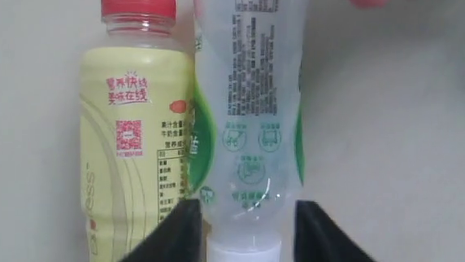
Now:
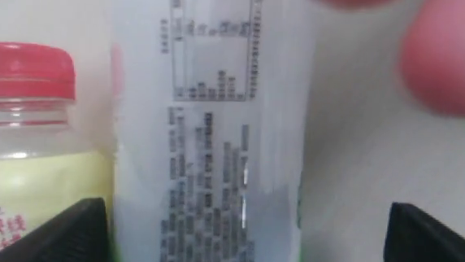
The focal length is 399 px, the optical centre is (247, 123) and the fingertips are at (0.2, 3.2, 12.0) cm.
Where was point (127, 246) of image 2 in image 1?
[209, 90]
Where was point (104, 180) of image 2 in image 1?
[188, 69]
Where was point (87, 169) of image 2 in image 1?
[180, 60]
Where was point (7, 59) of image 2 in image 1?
out of view
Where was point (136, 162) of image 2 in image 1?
[215, 45]
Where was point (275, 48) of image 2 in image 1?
out of view
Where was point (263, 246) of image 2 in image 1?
[281, 91]
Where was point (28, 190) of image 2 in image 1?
[151, 65]
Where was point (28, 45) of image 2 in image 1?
out of view
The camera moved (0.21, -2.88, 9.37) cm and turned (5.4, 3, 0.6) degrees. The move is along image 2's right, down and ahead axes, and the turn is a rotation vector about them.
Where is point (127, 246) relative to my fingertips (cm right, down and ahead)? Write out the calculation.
In image 1: (209, 90)
Lens distortion: small
Corrected for the turn = (209, 90) rotated by (-5.4, -3, -0.6) degrees = (188, 128)
Shift in y = 128 - 246 = -118 px
Pixels from centre = 128 - 123 = 5 px
Depth = (focal length · move down - pixels from centre · move ahead) / shift = (399 · (-2.88) - 5 · 9.37) / (-118) = (-1149.12 - 46.85) / (-118) = -1195.97 / (-118) = 10.1 cm
Right of the camera = (x - centre x) · depth / focal length = (127 - 247) · 10.1 / 399 = -3.0 cm
Down from the camera = (y - centre y) · depth / focal length = (246 - 123) · 10.1 / 399 = 3.1 cm
Offset = (right, down, depth) - fingertips = (-3.0, 3.1, 10.1) - (0.2, 3.2, 12.0) = (-3.2, -0.1, -1.9) cm
Between the fingers? maybe
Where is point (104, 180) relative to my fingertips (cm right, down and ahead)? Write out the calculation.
In image 1: (188, 69)
Lens distortion: small
Corrected for the turn = (188, 69) rotated by (-5.4, -3, -0.6) degrees = (167, 107)
Shift in y = 107 - 180 = -73 px
Pixels from centre = 107 - 123 = -16 px
Depth = (focal length · move down - pixels from centre · move ahead) / shift = (399 · (-2.88) - (-16) · 9.37) / (-73) = (-1149.12 - (-149.92)) / (-73) = -999.2 / (-73) = 13.7 cm
Right of the camera = (x - centre x) · depth / focal length = (104 - 247) · 13.7 / 399 = -4.9 cm
Down from the camera = (y - centre y) · depth / focal length = (180 - 123) · 13.7 / 399 = 2.0 cm
Offset = (right, down, depth) - fingertips = (-4.9, 2.0, 13.7) - (0.2, 3.2, 12.0) = (-5.1, -1.2, 1.7) cm
Between the fingers? no
